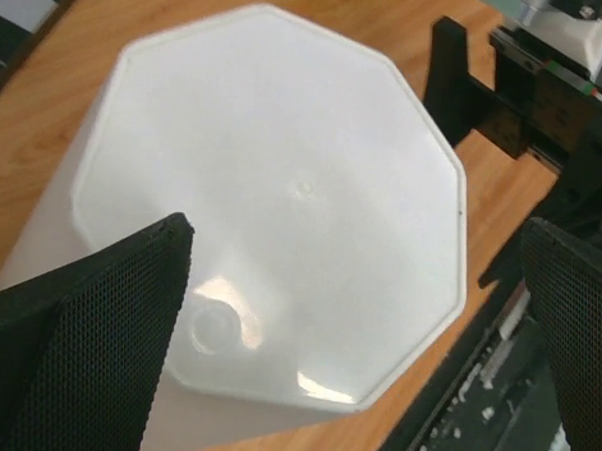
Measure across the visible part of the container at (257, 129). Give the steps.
Physical size ≈ 14.5 cm
Edges: (111, 75), (382, 393)
Size in pixels = √((382 − 111)² + (393 − 75)²) = 418 px
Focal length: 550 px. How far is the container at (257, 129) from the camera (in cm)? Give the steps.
Depth = focal length × physical size ÷ size in pixels = 550 × 14.5 ÷ 418 = 19.1 cm
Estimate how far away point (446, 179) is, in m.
0.245
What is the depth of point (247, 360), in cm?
17.5
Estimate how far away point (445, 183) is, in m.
0.243
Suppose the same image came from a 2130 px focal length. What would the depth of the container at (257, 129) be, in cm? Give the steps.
Depth = focal length × physical size ÷ size in pixels = 2130 × 14.5 ÷ 418 = 73.9 cm
